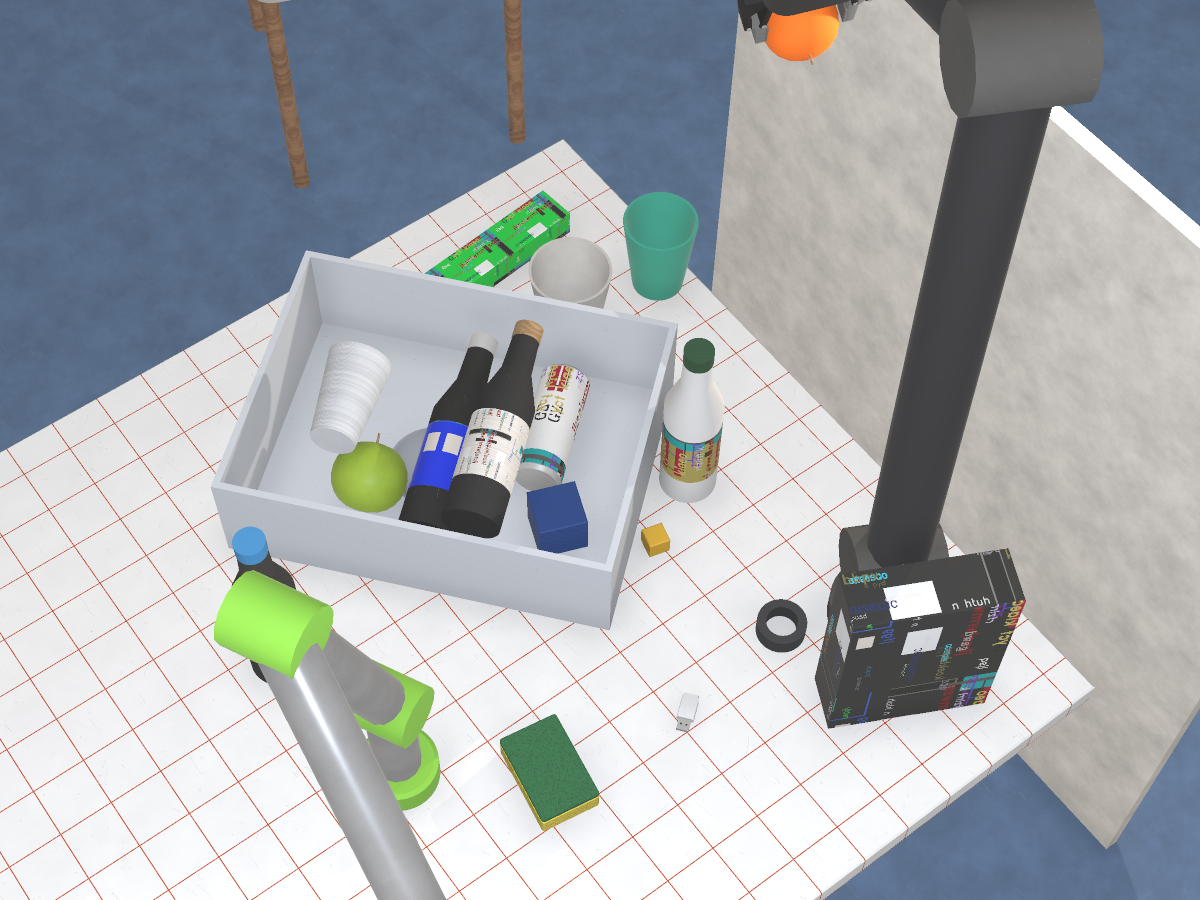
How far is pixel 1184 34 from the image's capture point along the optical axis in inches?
140.37

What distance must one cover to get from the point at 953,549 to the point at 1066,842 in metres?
0.89

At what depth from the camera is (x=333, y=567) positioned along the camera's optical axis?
1.99 meters

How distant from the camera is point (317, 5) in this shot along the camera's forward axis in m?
3.58

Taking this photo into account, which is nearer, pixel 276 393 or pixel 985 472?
pixel 276 393

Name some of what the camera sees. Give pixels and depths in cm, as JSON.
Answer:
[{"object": "bottle", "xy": [447, 436], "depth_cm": 197.8}, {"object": "USB stick", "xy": [687, 711], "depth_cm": 191.0}]

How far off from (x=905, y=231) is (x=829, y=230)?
6.54 inches

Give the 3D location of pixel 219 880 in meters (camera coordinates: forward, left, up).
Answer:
(1.822, 0.352, -0.399)

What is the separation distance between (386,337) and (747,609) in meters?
0.51

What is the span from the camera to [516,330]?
2016mm

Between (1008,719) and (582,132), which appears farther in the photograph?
(582,132)

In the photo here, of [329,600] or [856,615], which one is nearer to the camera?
[856,615]

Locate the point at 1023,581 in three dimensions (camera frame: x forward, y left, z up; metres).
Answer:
(2.526, -0.544, -0.169)

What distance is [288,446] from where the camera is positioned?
207.5 cm

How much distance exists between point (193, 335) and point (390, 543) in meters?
1.37

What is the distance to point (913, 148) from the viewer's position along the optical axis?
7.271 ft

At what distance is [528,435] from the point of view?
203.0cm

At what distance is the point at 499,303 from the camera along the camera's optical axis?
2.05 meters
